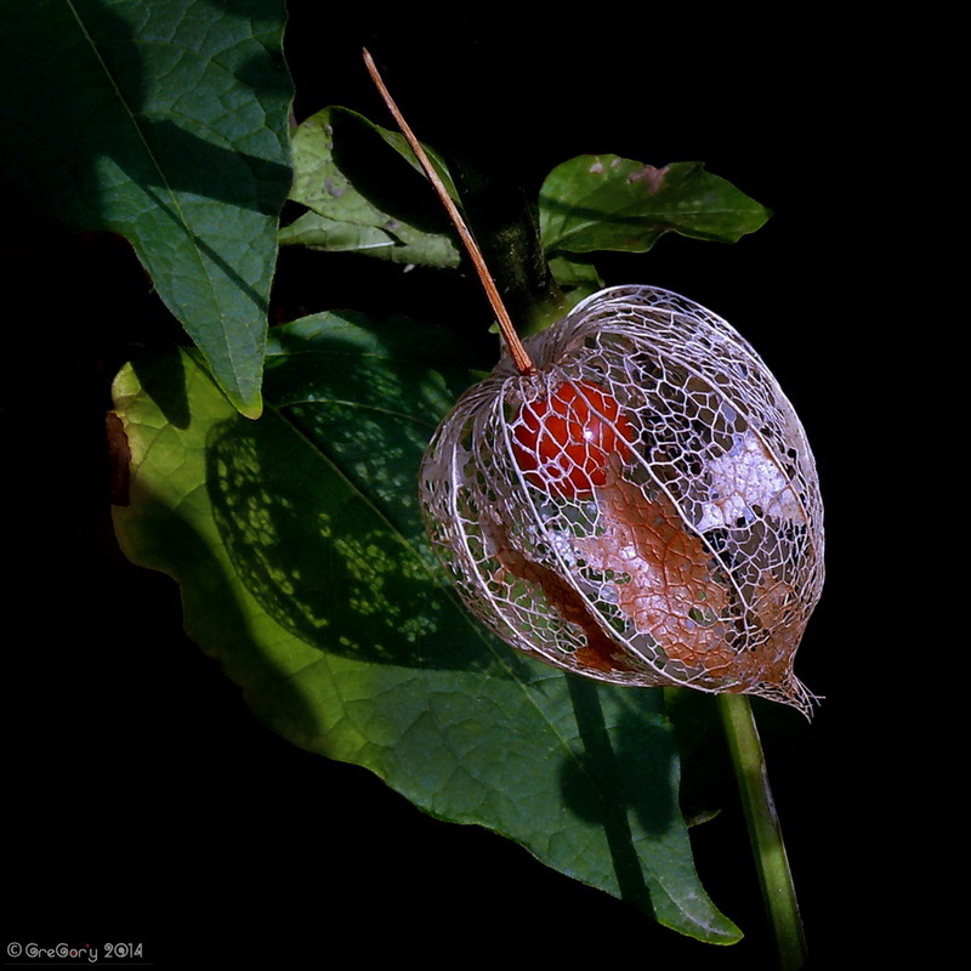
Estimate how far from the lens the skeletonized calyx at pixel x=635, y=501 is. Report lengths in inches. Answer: Roughly 6.1 inches.
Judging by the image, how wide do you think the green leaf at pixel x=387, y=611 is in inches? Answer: Roughly 1.8 inches.
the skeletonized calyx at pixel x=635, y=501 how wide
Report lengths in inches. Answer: Roughly 1.5 inches.
